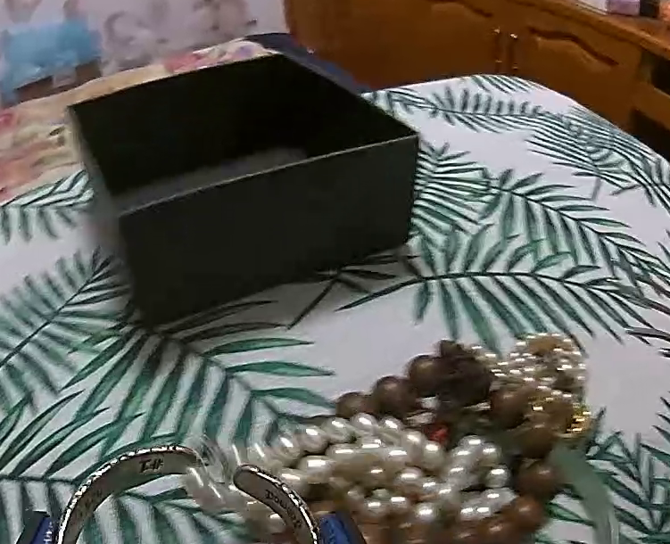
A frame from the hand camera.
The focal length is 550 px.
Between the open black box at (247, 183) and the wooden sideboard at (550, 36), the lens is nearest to the open black box.
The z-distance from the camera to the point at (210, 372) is 19.5 cm.
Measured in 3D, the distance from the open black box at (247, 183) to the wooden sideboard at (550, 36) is 133.7 cm.
